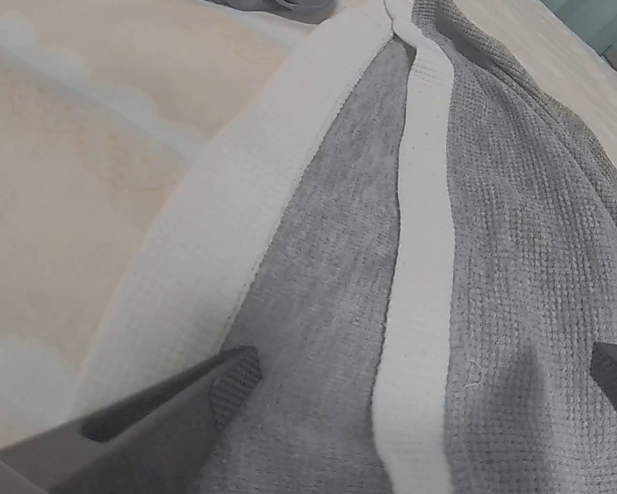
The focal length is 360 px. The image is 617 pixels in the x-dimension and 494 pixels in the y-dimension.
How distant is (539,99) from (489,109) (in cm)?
4.5

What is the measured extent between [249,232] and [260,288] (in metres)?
0.015

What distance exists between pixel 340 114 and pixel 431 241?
0.194 ft

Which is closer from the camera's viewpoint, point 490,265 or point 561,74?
point 490,265

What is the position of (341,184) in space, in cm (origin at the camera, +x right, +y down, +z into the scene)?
(1.0, -2.0, 11.4)

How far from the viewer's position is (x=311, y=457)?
0.076 meters

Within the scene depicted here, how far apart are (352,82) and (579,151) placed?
13.4 cm

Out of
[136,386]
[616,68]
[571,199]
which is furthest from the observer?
[616,68]

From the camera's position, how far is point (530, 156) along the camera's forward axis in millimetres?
147

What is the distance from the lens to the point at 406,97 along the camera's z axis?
14.9cm

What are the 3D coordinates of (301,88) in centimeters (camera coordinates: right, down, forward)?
(-0.5, -6.0, 13.0)

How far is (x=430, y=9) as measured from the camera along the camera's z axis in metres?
0.202

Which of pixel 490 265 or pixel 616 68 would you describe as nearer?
pixel 490 265

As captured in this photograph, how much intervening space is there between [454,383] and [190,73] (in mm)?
130

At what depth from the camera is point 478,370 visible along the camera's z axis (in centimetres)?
9.5

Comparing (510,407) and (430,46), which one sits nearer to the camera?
(510,407)

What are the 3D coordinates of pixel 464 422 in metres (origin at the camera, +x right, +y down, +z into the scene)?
(0.039, 0.049, 0.087)

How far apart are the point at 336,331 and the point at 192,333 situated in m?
0.035

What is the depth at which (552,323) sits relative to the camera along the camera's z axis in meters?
0.108

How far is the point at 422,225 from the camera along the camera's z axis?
115 millimetres

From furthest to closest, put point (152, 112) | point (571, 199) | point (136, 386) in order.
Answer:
point (571, 199) > point (152, 112) > point (136, 386)

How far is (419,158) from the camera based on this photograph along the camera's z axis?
0.131 meters

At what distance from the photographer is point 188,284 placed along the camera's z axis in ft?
0.278
